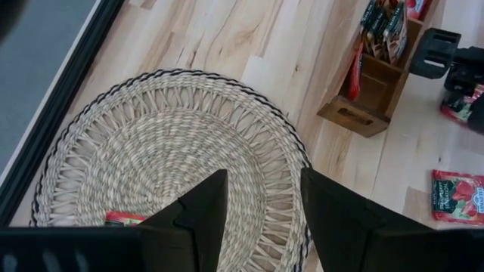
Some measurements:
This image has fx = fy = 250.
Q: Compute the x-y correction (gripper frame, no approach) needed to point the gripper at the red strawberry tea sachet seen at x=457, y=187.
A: 0.264 m right, 0.110 m down
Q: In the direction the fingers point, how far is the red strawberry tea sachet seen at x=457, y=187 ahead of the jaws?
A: 0.174 m
